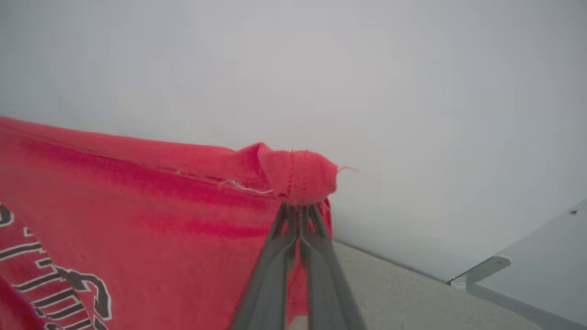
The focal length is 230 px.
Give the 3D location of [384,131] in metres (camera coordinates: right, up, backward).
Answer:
(0.146, 0.051, -0.359)

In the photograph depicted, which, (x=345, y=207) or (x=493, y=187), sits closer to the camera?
(x=493, y=187)

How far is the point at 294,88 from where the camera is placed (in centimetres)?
36.1

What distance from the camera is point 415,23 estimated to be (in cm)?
25.4

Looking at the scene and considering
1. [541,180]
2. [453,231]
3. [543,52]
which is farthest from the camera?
[453,231]

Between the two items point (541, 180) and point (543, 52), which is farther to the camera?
point (541, 180)

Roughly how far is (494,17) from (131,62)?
22.32 inches

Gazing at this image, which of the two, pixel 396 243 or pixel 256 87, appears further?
pixel 396 243

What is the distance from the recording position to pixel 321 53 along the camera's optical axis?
31.2 centimetres

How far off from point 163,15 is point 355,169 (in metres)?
0.412

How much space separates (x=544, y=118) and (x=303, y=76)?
318 millimetres

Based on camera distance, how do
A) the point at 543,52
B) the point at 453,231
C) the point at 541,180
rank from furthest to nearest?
the point at 453,231, the point at 541,180, the point at 543,52

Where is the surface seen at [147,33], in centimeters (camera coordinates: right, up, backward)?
(-24.6, 22.3, -38.0)

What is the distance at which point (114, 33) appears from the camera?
15.85 inches

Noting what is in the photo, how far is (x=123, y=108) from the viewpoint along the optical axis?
1.770ft

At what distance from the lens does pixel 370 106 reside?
0.339m

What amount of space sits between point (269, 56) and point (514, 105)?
1.085 ft

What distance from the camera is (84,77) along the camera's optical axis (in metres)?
0.513

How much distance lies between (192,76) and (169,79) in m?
0.059

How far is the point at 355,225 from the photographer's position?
1.765 feet

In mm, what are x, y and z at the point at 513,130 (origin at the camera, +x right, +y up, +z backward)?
(296, 45, -294)

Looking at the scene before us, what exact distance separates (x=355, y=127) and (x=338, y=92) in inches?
2.59

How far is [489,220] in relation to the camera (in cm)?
40.1
